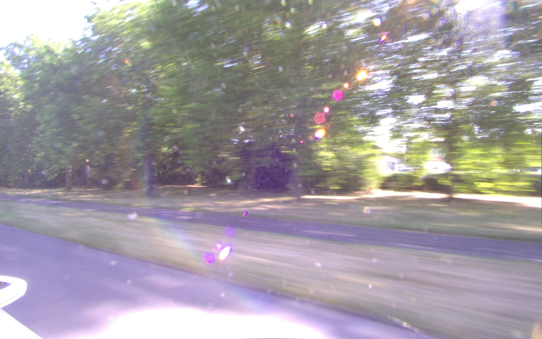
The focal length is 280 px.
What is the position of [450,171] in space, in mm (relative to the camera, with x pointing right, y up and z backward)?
(10511, 168, -16303)

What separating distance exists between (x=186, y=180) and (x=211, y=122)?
34671mm

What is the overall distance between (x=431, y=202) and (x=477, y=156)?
6.00 meters

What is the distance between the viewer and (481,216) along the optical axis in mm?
10646

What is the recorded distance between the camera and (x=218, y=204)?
1496 cm

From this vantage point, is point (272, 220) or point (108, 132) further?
point (108, 132)

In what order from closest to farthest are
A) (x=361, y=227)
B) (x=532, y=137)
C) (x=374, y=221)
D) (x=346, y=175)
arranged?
(x=361, y=227) < (x=374, y=221) < (x=532, y=137) < (x=346, y=175)

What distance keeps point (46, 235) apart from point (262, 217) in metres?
6.57

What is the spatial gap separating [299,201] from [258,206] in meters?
2.38

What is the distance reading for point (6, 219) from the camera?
32.2 ft

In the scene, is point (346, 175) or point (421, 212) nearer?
point (421, 212)

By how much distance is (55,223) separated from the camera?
8.76 metres

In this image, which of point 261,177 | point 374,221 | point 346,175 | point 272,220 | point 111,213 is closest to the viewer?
point 374,221

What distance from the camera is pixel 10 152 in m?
27.5

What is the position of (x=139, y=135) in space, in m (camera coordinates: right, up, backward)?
(-9.25, 2.64, -19.48)

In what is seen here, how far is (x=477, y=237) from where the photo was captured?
7203 millimetres

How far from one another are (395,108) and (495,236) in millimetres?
5754

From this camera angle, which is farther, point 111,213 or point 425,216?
point 111,213

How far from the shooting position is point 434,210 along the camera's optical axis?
12493 millimetres

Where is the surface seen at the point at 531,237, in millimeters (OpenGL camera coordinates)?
(6506, -1506, -6931)

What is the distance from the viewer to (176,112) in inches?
556

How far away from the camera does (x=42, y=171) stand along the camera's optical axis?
40925mm

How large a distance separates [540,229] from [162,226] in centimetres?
1098
